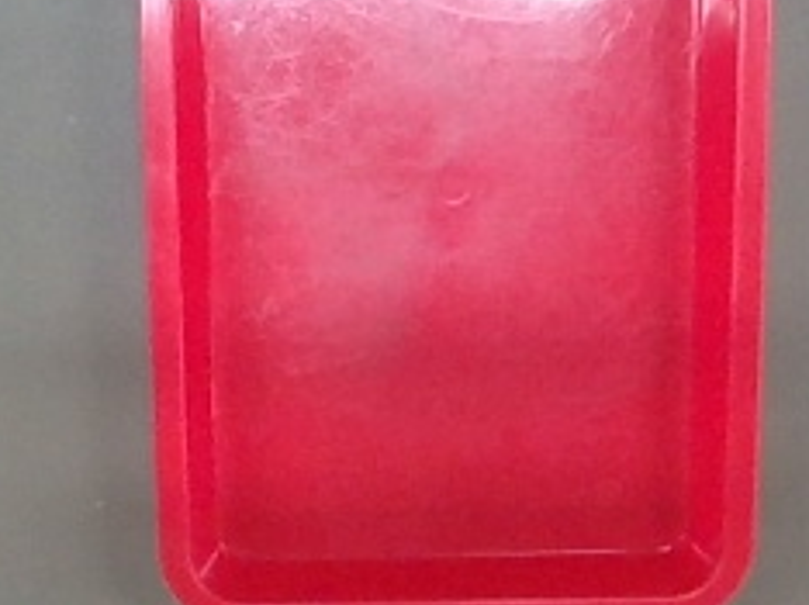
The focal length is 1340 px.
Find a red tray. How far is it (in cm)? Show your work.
Position in the image: (454, 95)
Opposite edges: (153, 243), (758, 243)
Apparent size = 758 - 153 = 605 px
Real size: about 25.9 cm
Depth = focal length * real size / apparent size = 1340 * 25.9 / 605 = 57.4 cm
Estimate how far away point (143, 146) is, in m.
0.60
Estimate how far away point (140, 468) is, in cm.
61.8
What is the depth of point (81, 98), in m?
0.59
